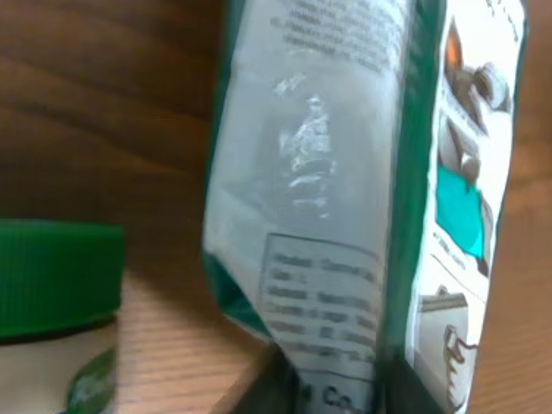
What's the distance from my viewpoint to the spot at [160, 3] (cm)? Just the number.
18.3
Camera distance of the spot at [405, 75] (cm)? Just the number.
11.1
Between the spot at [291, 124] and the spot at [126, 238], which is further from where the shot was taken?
spot at [126, 238]
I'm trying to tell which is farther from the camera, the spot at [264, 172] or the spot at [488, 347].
spot at [488, 347]
